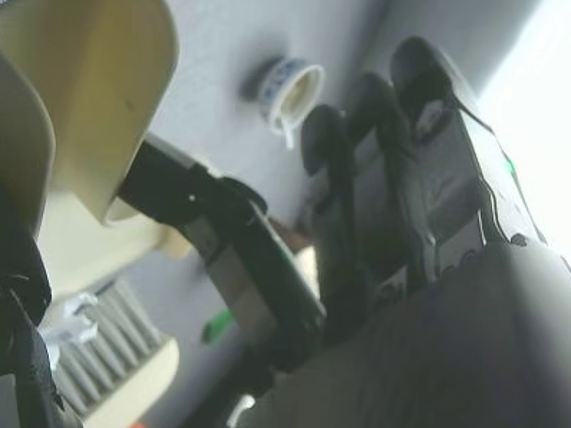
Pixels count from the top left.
Can you tell me whether the point at (155, 366) or the point at (203, 345) is closer to the camera?
1: the point at (155, 366) 2: the point at (203, 345)
Answer: 1
How far away from the viewer does the point at (241, 127) sit?
1: 11 in 2: 5 in
Answer: 1
Estimate the camera's range to the point at (119, 384).
1: 11 in 2: 24 in
Answer: 1
Please estimate how far the point at (456, 29) lies from the point at (115, 318).
1: 6 in 2: 11 in
Answer: 2
Estimate how far from the lens the point at (515, 0) is.
1: 11 in 2: 17 in 3: 28 in 4: 7 in
Answer: 1
Along the viewing direction, how far away is the point at (115, 318)?
1: 16 in 2: 11 in 3: 8 in 4: 5 in
Answer: 2
how far apart the point at (155, 366) and the point at (119, 384)
In inches, please. No need to be exact.
Answer: 1 in
Range to the point at (456, 29)?
1: 55 in 2: 20 in 3: 12 in 4: 33 in
Answer: 3
